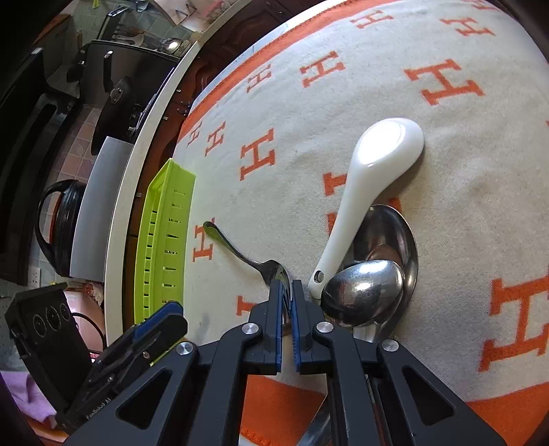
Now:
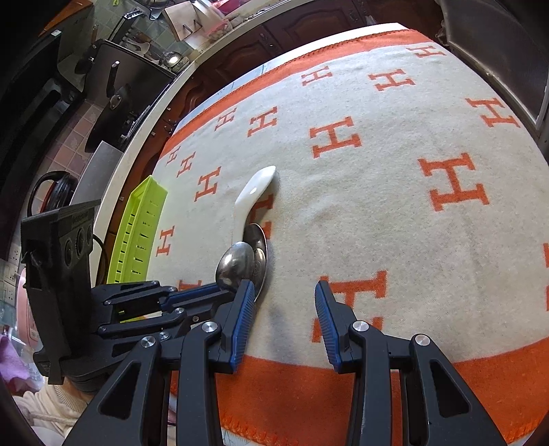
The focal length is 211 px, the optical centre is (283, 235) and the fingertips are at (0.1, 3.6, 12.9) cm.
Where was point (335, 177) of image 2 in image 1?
[475, 133]
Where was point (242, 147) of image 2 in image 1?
[300, 98]
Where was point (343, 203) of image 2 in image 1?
[499, 170]
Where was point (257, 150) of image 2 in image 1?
[330, 98]
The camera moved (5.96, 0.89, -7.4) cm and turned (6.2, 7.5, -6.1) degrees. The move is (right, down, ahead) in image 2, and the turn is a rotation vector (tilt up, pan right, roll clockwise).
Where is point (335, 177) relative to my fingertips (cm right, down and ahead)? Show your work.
In image 1: (475, 133)
Lens distortion: too large to triangulate
Estimated depth ≈ 16.1 cm
Right of the camera ≈ 4.2 cm
Down from the camera ≈ -4.6 cm
From the fingertips = (right, down, depth) - fingertips = (4.2, -4.6, 16.1) - (0.1, 3.6, 12.9) = (4.1, -8.2, 3.2) cm
Between the fingers? no
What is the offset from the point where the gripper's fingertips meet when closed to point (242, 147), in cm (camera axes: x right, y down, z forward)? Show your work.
In image 1: (300, 98)
Lens distortion: too large to triangulate
Estimated depth ≈ 25.2 cm
Right of the camera ≈ -5.4 cm
Down from the camera ≈ -11.4 cm
From the fingertips = (right, down, depth) - fingertips = (-5.4, -11.4, 25.2) - (0.1, 3.6, 12.9) = (-5.5, -15.0, 12.3) cm
Between the fingers? no
